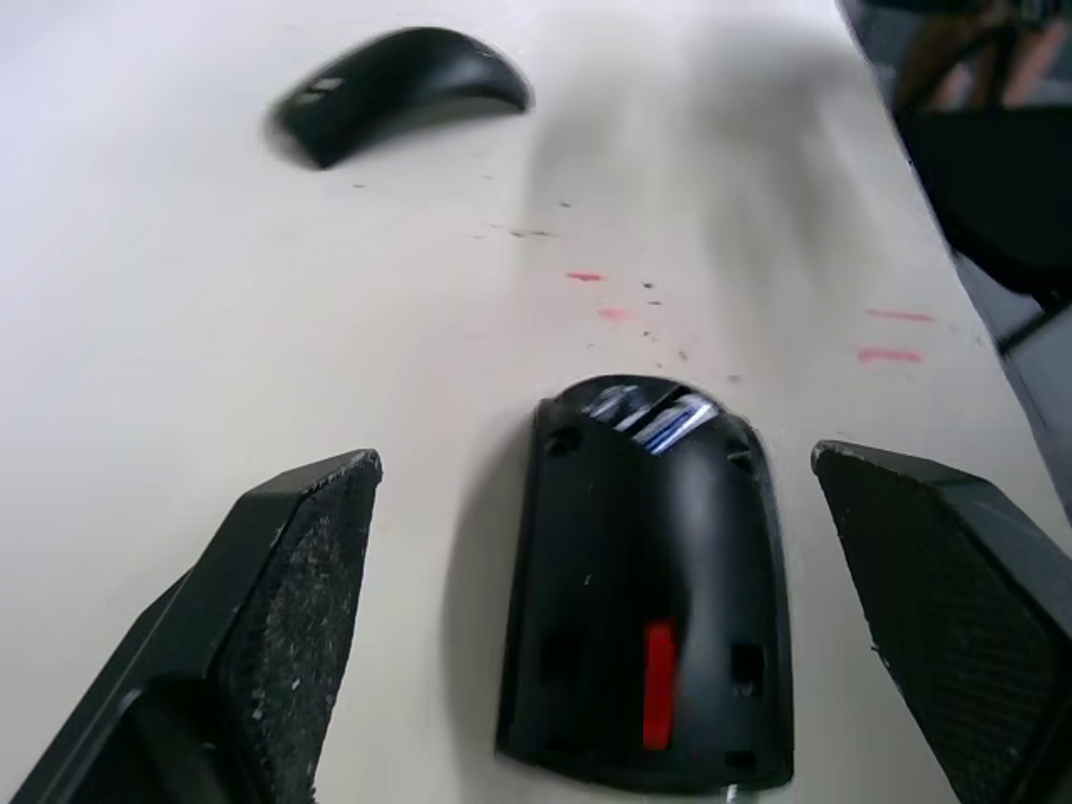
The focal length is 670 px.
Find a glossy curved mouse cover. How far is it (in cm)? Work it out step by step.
Position in the image: (411, 67)
Opposite edges: (279, 123), (502, 58)
Apparent span = sqrt((502 - 279)^2 + (123 - 58)^2) = 232 px
Real span: about 10.3 cm
Distance = focal length * real span / apparent span = 670 * 10.3 / 232 = 29.7 cm
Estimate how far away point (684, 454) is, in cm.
15.5
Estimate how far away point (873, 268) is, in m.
0.24
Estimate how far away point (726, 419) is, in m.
0.17
